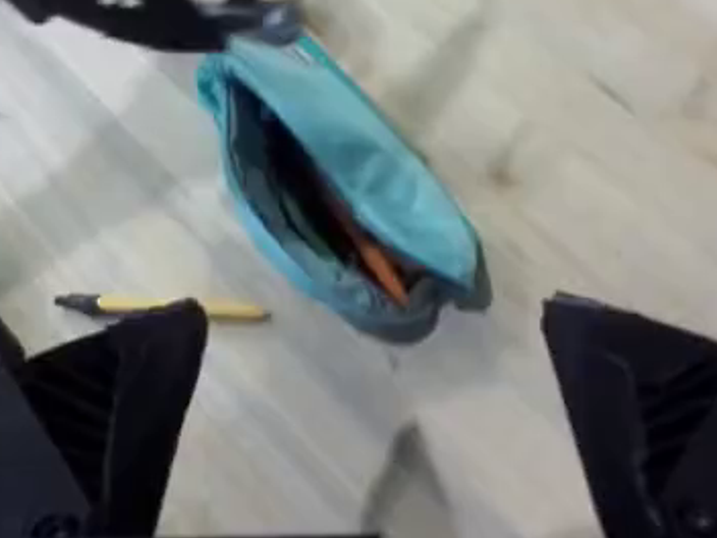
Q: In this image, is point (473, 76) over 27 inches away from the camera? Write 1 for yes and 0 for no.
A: 0
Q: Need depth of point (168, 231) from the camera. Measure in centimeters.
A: Approx. 49.7 centimeters.
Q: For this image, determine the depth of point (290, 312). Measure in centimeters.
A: Approx. 46.3 centimeters.
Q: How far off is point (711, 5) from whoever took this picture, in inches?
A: Approx. 17.8 inches.
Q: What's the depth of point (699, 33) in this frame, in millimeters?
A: Approx. 450 millimeters.
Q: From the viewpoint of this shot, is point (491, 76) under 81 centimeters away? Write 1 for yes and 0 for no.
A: 1
